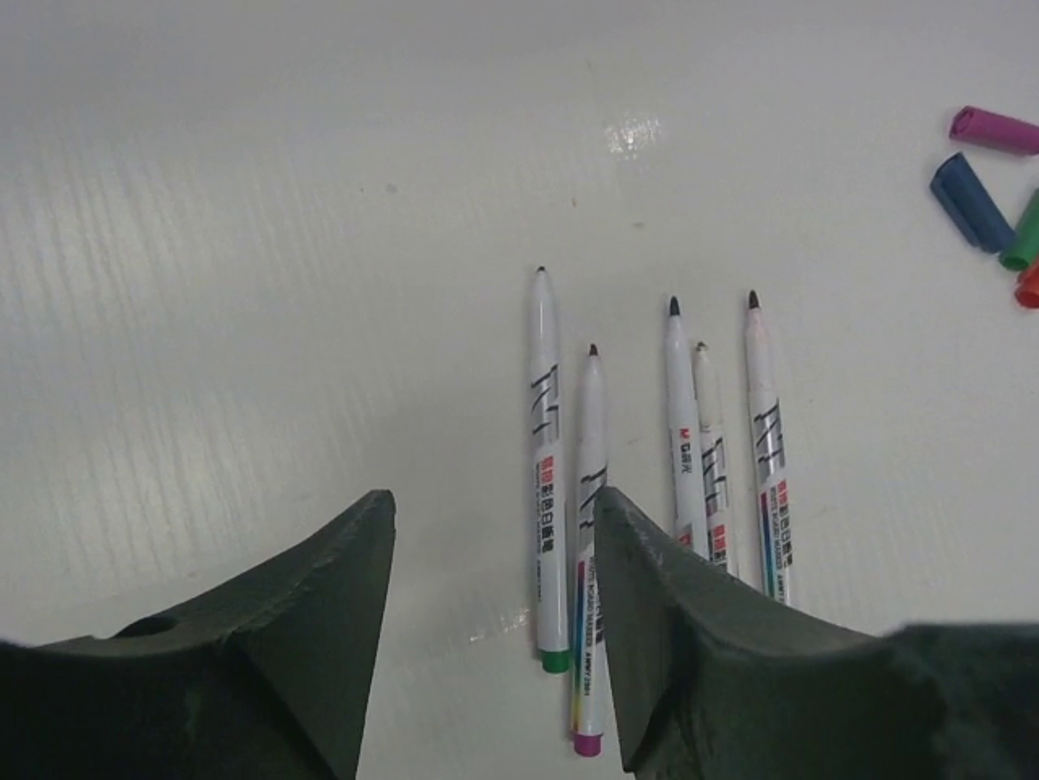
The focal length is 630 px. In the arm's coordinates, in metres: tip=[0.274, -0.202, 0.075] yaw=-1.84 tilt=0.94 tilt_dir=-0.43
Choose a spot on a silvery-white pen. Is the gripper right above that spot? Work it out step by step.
Silvery-white pen: pixel (546, 398)
Spot straight below the gripper: (462, 489)
Gap right in the picture ≈ 0.027 m
Gap up in the picture ≈ 0.029 m
Picture right, in the arm's axes = (cos(yaw), sin(yaw)) = (cos(-1.84), sin(-1.84)) = (-0.266, -0.964)
Picture up, in the arm's axes = (-sin(yaw), cos(yaw)) = (0.964, -0.266)
Move = gap right × picture right + gap up × picture up = 0.027 × (-0.266, -0.964) + 0.029 × (0.964, -0.266) = (0.021, -0.034) m
Goal = tip + move = (0.274, -0.202) + (0.021, -0.034) = (0.295, -0.236) m
Distance to move = √(0.021² + (-0.034)²) = 0.040 m
Lined up (within 0.02 m)? 0.040 ≥ 0.02, so no
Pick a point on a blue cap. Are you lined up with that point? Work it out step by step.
Blue cap: pixel (958, 187)
Spot straight below the gripper: (462, 489)
Gap right in the picture ≈ 0.190 m
Gap up in the picture ≈ 0.115 m
Picture right, in the arm's axes = (cos(yaw), sin(yaw)) = (cos(-1.84), sin(-1.84)) = (-0.266, -0.964)
Picture up, in the arm's axes = (-sin(yaw), cos(yaw)) = (0.964, -0.266)
Move = gap right × picture right + gap up × picture up = 0.190 × (-0.266, -0.964) + 0.115 × (0.964, -0.266) = (0.060, -0.214) m
Goal = tip + move = (0.274, -0.202) + (0.060, -0.214) = (0.334, -0.416) m
Distance to move = √(0.060² + (-0.214)²) = 0.222 m
Lined up (within 0.02 m)? 0.222 ≥ 0.02, so no
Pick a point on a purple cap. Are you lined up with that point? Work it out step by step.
Purple cap: pixel (976, 125)
Spot straight below the gripper: (462, 489)
Gap right in the picture ≈ 0.198 m
Gap up in the picture ≈ 0.140 m
Picture right, in the arm's axes = (cos(yaw), sin(yaw)) = (cos(-1.84), sin(-1.84)) = (-0.266, -0.964)
Picture up, in the arm's axes = (-sin(yaw), cos(yaw)) = (0.964, -0.266)
Move = gap right × picture right + gap up × picture up = 0.198 × (-0.266, -0.964) + 0.140 × (0.964, -0.266) = (0.082, -0.228) m
Goal = tip + move = (0.274, -0.202) + (0.082, -0.228) = (0.356, -0.430) m
Distance to move = √(0.082² + (-0.228)²) = 0.242 m
Lined up (within 0.02 m)? 0.242 ≥ 0.02, so no
